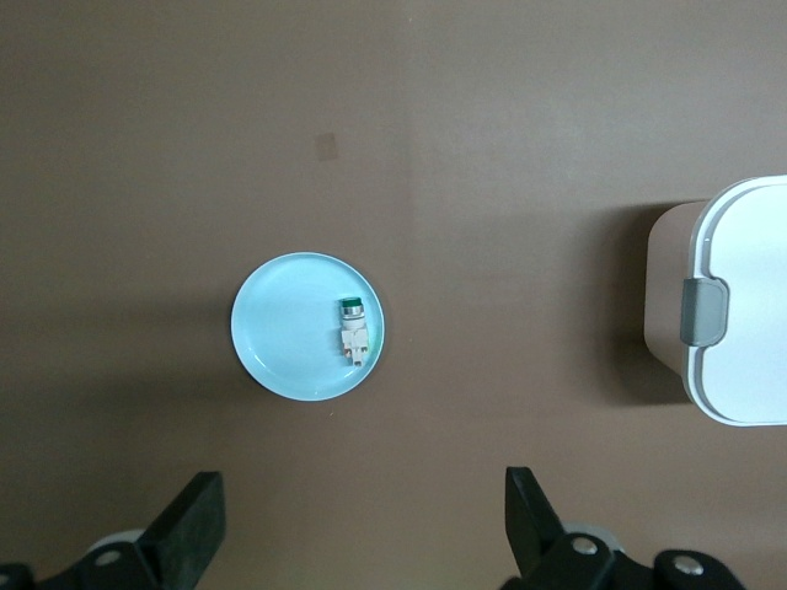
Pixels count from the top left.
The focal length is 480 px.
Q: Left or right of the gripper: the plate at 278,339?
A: left
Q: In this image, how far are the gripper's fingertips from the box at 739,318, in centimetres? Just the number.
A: 43.0
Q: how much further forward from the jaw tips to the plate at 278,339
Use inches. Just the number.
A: 16.6
